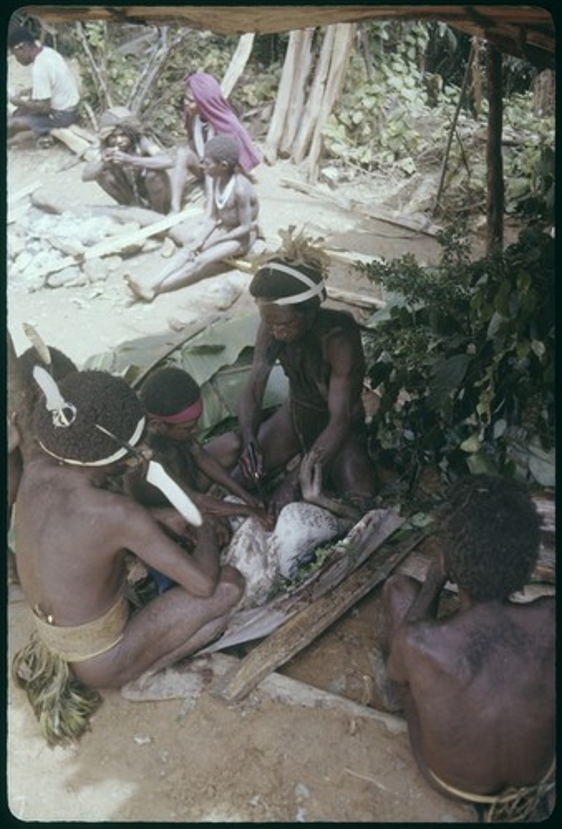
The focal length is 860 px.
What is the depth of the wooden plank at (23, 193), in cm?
825.0
